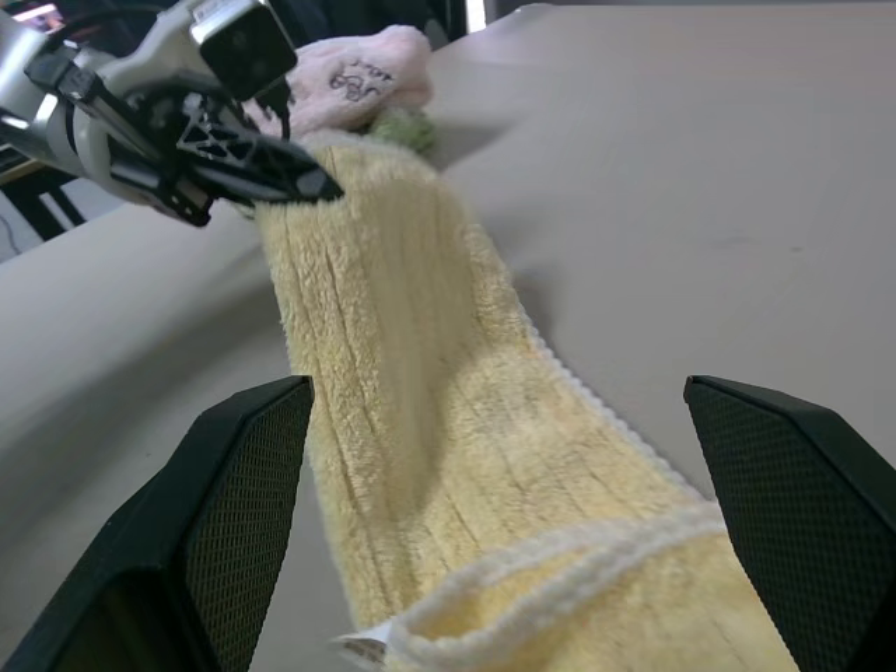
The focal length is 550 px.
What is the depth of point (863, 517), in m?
0.061
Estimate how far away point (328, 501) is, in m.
0.206
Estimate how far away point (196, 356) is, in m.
0.333
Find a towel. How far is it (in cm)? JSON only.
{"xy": [501, 518], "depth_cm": 19.1}
